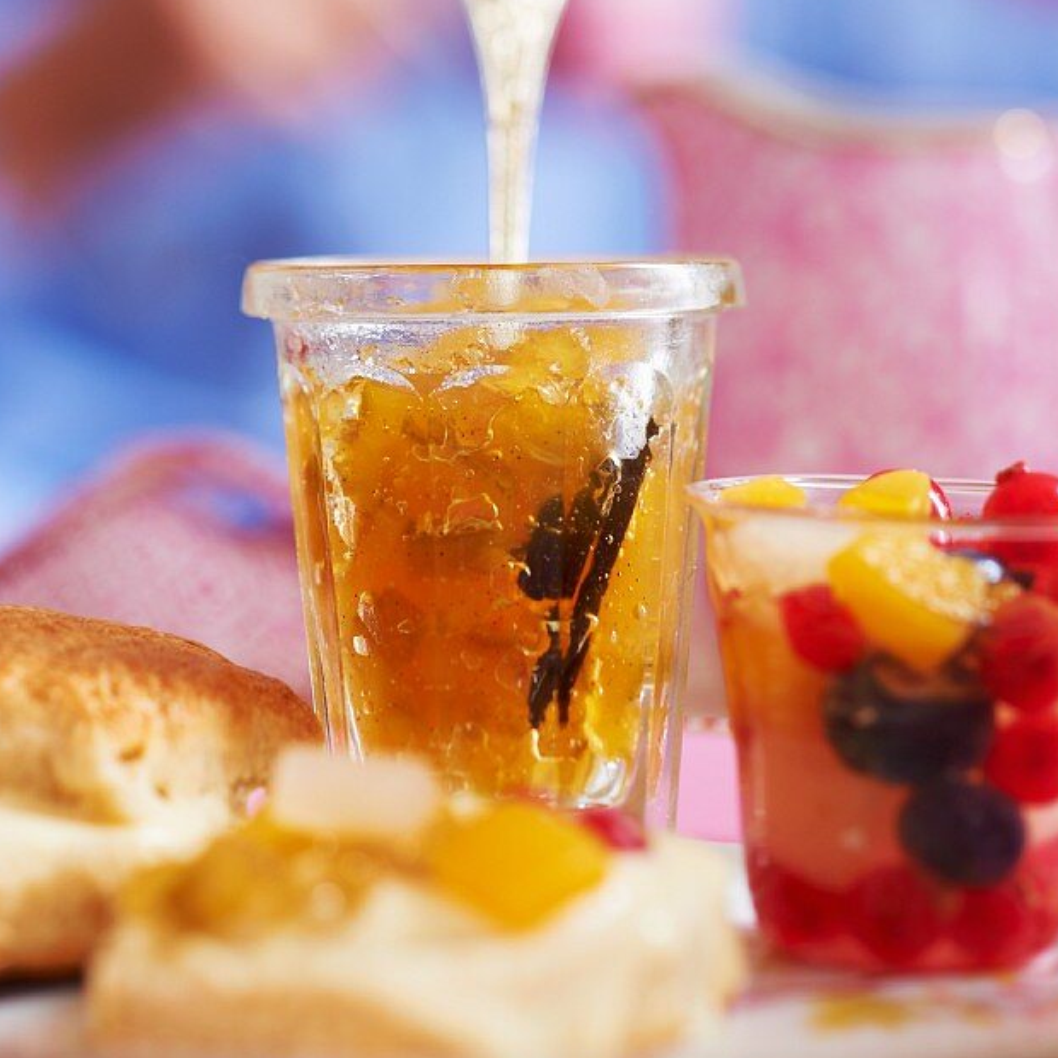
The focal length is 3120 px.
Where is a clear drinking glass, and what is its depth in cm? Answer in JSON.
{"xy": [500, 511], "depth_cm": 39.3}
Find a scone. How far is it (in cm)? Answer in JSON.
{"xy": [418, 937], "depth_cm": 30.1}
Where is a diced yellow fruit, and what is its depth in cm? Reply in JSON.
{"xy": [517, 862], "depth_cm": 30.4}
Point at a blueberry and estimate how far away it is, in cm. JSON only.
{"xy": [906, 722], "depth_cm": 33.7}
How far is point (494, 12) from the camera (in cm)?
43.3
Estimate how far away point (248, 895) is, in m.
0.30
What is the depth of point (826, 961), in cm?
33.9
